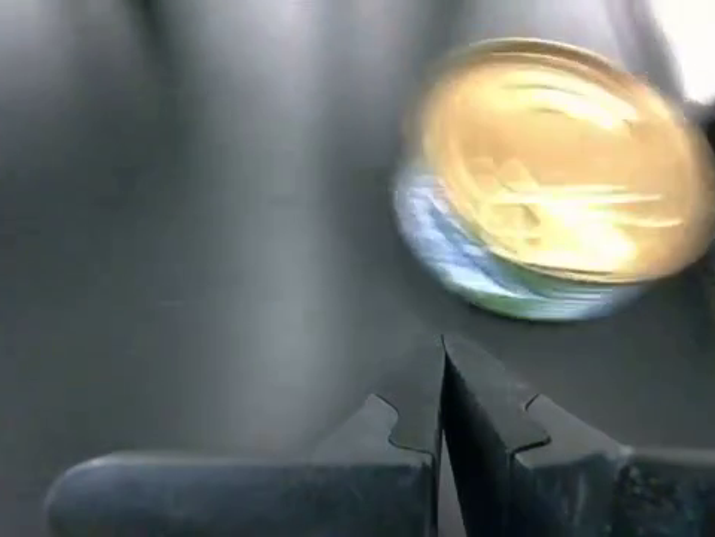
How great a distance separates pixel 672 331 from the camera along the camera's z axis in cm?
14.5

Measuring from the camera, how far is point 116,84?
16.7cm

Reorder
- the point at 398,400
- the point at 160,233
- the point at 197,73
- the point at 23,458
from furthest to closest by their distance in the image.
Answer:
the point at 197,73 → the point at 160,233 → the point at 23,458 → the point at 398,400

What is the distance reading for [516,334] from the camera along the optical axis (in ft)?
0.461

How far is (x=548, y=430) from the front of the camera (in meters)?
0.060

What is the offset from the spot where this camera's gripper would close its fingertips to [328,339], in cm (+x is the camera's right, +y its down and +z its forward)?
(-2.8, 0.0, 2.7)

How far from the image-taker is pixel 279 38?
18.4cm

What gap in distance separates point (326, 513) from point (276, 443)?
0.093 meters

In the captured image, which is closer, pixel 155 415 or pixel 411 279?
pixel 155 415

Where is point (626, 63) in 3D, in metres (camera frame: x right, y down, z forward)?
(0.115, -0.088, 0.197)

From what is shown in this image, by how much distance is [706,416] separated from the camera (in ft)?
0.439

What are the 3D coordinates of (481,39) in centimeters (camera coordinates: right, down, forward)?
(5.1, -9.4, 19.5)

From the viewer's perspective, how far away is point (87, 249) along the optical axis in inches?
5.54

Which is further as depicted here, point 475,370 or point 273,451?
point 273,451

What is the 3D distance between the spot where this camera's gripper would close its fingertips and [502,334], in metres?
0.040

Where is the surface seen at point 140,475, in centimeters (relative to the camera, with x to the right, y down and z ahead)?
(-1.5, 1.5, 3.5)

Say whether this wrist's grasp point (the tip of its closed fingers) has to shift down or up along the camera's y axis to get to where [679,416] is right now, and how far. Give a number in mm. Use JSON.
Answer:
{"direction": "down", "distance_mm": 24}

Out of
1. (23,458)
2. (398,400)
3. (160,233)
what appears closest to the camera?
(398,400)

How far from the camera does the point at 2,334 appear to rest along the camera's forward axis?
129mm

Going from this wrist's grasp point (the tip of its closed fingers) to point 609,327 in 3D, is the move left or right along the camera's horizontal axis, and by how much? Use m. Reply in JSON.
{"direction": "right", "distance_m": 0.059}

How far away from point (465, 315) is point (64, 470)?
108 mm

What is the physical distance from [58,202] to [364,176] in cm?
9.0

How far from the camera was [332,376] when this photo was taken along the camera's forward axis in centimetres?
13.1

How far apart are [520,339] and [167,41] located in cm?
15.8

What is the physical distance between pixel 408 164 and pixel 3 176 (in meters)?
0.121

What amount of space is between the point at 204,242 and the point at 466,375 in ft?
0.309
